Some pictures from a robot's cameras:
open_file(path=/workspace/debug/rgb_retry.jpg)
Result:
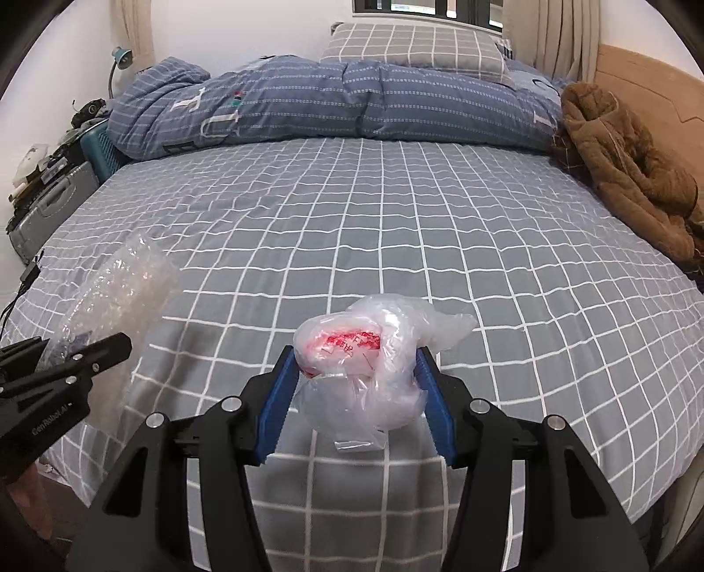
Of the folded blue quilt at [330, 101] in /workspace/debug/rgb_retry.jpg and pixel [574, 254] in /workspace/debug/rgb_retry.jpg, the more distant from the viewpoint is the folded blue quilt at [330, 101] in /workspace/debug/rgb_retry.jpg.
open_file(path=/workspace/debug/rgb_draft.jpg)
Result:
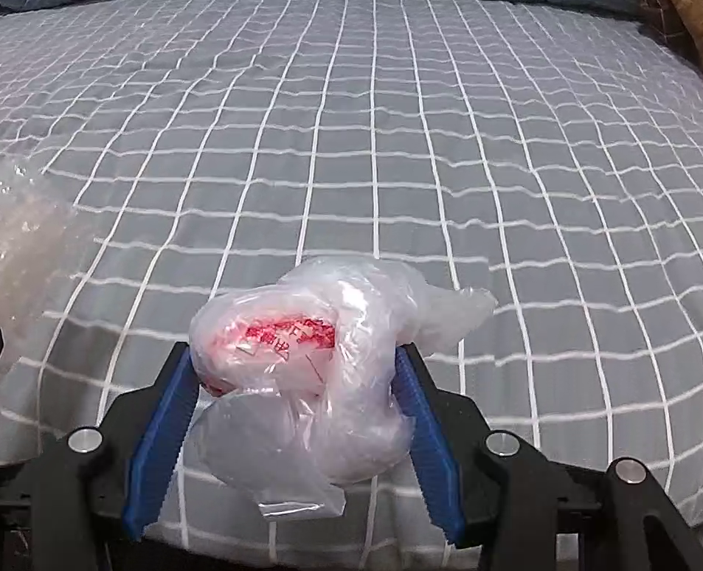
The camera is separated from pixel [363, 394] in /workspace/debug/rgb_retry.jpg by 10 centimeters.
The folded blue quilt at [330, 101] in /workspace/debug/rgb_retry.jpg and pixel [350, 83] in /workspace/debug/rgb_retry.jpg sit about 7 centimeters from each other.
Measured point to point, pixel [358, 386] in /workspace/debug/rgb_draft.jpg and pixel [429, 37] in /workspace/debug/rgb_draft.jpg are 61 centimeters apart.
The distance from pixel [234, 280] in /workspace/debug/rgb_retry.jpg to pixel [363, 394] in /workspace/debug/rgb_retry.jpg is 23 centimeters.
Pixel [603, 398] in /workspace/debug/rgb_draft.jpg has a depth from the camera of 23 centimeters.
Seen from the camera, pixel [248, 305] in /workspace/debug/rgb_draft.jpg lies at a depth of 10 centimeters.
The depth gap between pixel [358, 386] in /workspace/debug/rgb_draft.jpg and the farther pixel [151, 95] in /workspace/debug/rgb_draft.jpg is 33 centimeters.
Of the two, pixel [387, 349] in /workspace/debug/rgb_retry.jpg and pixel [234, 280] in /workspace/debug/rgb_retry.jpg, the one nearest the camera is pixel [387, 349] in /workspace/debug/rgb_retry.jpg.
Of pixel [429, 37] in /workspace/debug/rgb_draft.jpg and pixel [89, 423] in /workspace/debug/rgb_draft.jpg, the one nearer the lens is pixel [89, 423] in /workspace/debug/rgb_draft.jpg.
